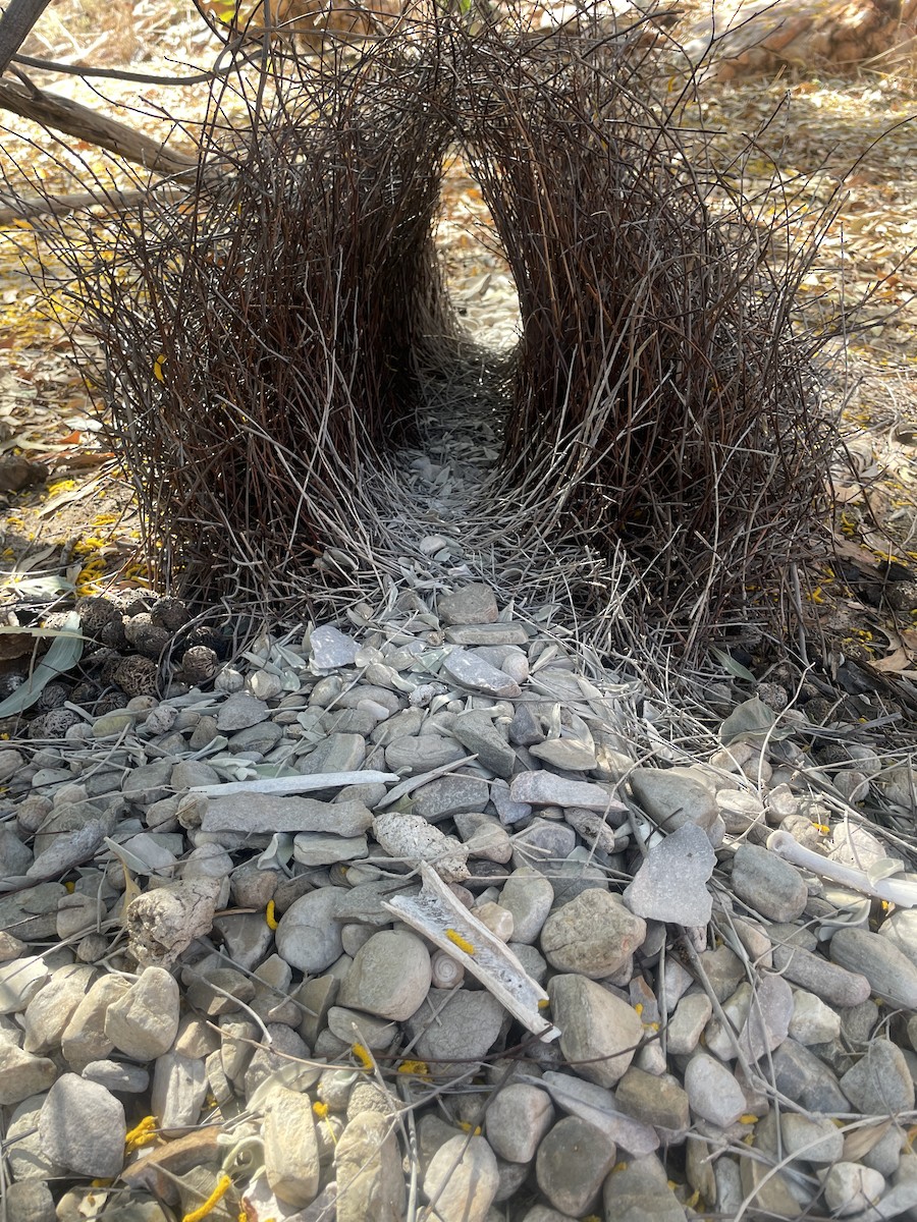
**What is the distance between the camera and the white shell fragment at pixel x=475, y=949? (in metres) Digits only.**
0.589

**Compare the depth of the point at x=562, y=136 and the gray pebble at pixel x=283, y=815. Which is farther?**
point at x=562, y=136

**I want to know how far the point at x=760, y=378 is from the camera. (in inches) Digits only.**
31.3

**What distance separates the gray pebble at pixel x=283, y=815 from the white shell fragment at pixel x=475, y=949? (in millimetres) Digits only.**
123

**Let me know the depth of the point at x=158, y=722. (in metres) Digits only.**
0.739

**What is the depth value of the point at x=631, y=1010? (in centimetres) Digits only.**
58.1

